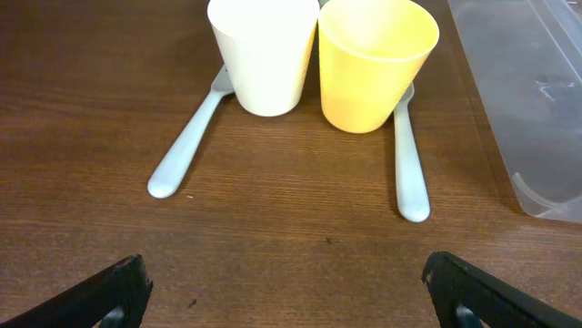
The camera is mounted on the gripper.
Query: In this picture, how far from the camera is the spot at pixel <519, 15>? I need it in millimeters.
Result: 342 mm
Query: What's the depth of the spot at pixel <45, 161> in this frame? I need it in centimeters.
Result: 23.1 cm
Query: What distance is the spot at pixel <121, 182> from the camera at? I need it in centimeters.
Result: 22.1 cm
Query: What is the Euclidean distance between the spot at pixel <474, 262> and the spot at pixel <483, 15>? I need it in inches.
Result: 11.8 in
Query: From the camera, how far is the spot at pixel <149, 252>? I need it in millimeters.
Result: 193 mm
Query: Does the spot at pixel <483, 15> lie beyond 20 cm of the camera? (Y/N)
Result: Y
